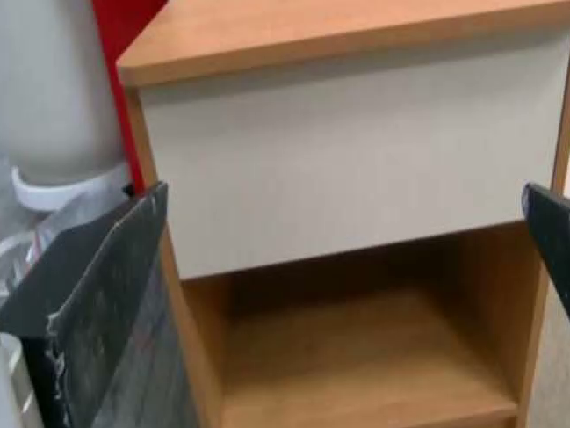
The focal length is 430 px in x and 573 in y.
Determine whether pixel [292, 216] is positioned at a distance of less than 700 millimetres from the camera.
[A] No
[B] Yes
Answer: [B] Yes
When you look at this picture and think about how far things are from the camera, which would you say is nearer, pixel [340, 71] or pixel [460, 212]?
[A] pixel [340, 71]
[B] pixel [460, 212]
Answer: [A] pixel [340, 71]
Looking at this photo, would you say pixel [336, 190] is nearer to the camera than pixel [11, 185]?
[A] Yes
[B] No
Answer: [A] Yes
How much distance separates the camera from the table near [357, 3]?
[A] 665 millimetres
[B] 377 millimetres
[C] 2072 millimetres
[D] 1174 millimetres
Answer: [B] 377 millimetres
